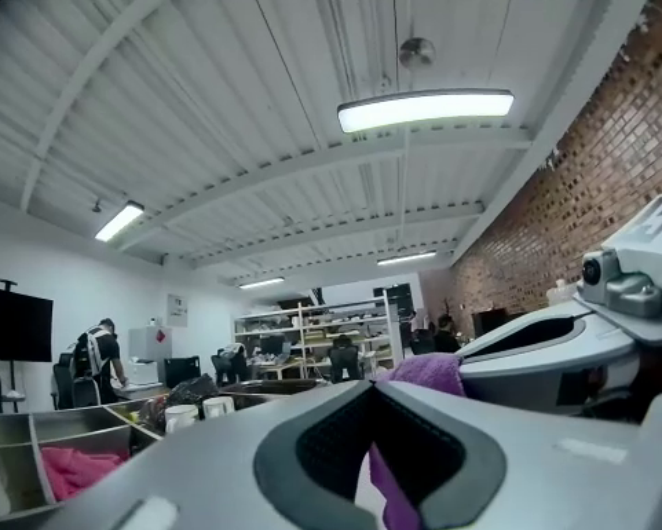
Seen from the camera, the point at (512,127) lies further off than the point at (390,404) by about 1.57 meters.
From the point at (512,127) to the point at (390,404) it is 3.15 meters.
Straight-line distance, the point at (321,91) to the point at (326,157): 0.71 meters.
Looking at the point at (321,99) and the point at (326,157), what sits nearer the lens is the point at (321,99).
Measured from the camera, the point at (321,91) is 1.58 meters away.
